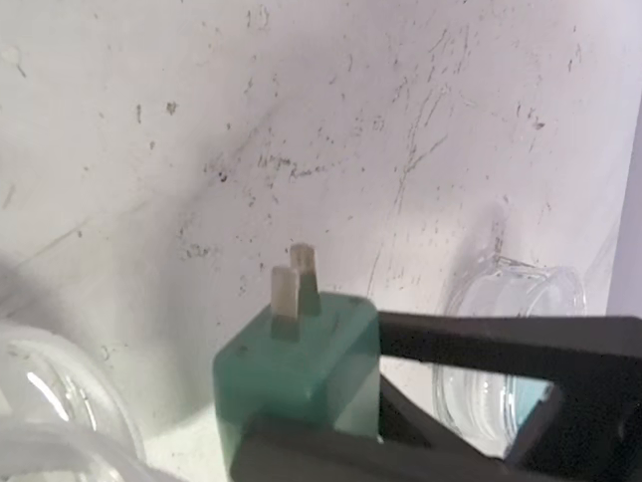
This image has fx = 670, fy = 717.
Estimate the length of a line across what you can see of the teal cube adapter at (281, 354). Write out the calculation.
Actual size: about 4.0 cm
Edge pixels: (212, 369), (377, 335)
Size in the image = sqrt((377 - 212)^2 + (369 - 335)^2) = 168 px
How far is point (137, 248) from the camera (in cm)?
15.7
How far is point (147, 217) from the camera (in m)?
0.159
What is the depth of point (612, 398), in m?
0.156
